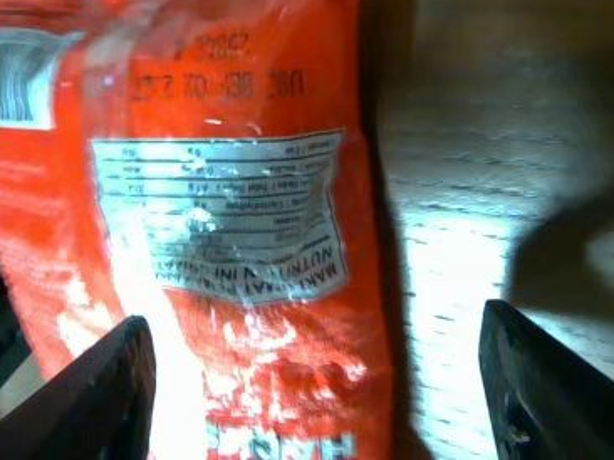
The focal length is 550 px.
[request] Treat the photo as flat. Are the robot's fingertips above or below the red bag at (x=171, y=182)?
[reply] In the photo, the robot's fingertips are below the red bag at (x=171, y=182).
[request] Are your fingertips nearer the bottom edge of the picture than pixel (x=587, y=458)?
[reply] No.
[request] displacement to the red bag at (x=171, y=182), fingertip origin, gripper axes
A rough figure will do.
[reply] The TCP reaches the red bag at (x=171, y=182) after a tool-frame translation of 2 centimeters left, 3 centimeters up and 1 centimeter forward.
